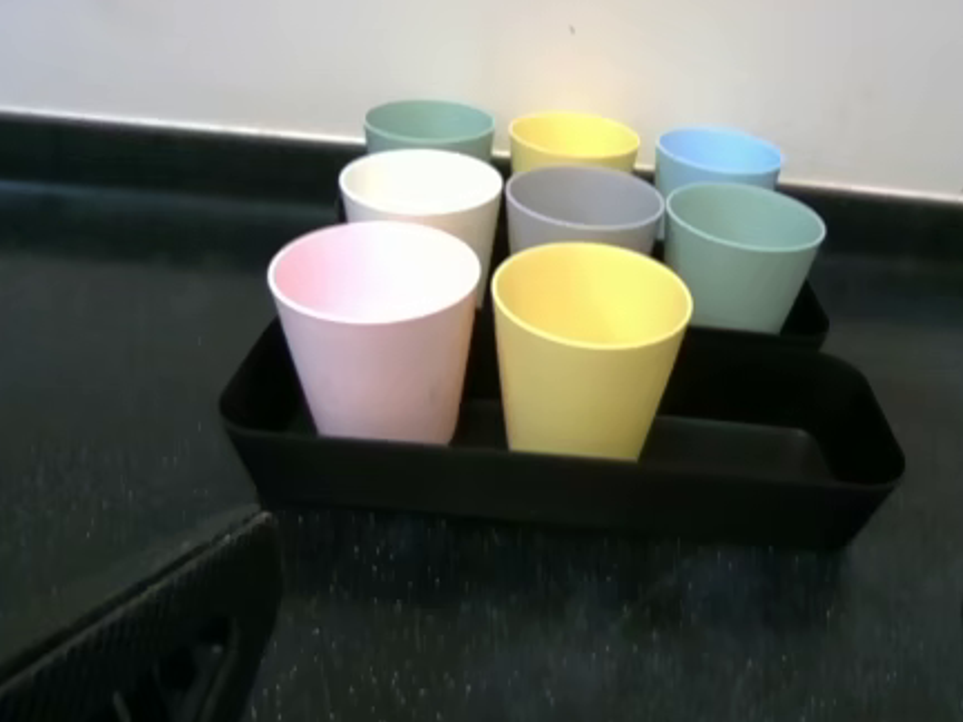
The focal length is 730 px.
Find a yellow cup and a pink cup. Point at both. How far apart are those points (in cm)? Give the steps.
Yellow cup: pixel (589, 299), depth ≈ 30.4 cm
Pink cup: pixel (375, 277), depth ≈ 29.9 cm
Difference across the image ≈ 8.9 cm
Depth difference = 30.4 − 29.9 = 0.5 cm
Total distance = √(difference across the image² + depth difference²) = √(8.9² + 0.5²) = 8.9 cm
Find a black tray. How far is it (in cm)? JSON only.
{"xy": [792, 455], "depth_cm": 33.9}
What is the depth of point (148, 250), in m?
0.44
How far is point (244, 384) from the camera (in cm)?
28.1
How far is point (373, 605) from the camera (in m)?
0.25
